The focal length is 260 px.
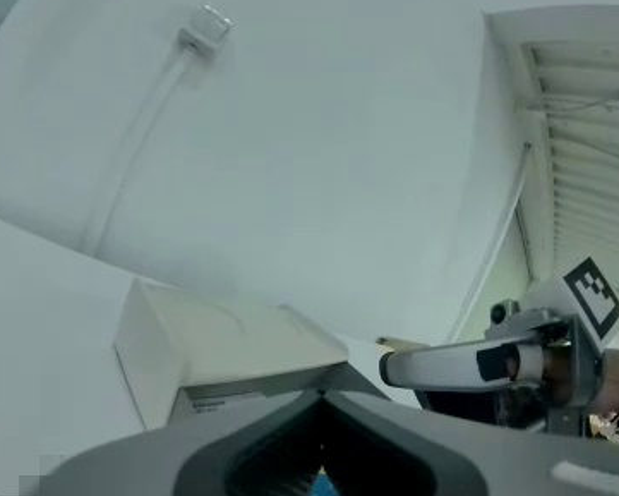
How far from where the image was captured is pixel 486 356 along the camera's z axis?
12.6 centimetres

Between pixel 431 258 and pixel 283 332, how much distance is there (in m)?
0.96

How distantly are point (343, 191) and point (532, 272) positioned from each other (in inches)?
163.93

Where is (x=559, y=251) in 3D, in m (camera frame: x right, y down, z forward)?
(3.231, -0.003, 2.523)

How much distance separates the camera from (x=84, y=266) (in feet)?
1.14

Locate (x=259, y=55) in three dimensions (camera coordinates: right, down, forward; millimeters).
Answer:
(-113, -428, 502)

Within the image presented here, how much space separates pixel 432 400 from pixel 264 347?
0.540 ft

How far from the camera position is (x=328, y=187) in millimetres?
693

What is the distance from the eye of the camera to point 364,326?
37.49 inches

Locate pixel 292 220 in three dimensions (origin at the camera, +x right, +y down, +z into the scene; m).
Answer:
(-0.044, -0.071, 0.664)

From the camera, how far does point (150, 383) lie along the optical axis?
0.17 meters

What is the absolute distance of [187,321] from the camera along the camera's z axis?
21.7 cm

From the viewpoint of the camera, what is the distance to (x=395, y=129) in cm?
76.2

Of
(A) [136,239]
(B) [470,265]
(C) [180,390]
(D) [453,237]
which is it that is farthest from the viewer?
(B) [470,265]

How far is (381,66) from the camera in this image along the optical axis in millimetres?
669

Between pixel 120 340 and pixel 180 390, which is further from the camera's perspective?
pixel 120 340

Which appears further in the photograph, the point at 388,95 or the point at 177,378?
the point at 388,95

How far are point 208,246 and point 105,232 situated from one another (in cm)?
21.8

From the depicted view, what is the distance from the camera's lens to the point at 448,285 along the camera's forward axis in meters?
1.27

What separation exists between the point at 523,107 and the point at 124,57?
1942 mm

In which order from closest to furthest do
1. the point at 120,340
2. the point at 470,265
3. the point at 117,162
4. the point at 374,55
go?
the point at 120,340 < the point at 117,162 < the point at 374,55 < the point at 470,265

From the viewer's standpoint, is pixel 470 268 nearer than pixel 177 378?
No

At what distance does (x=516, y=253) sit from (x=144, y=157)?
335.8 cm
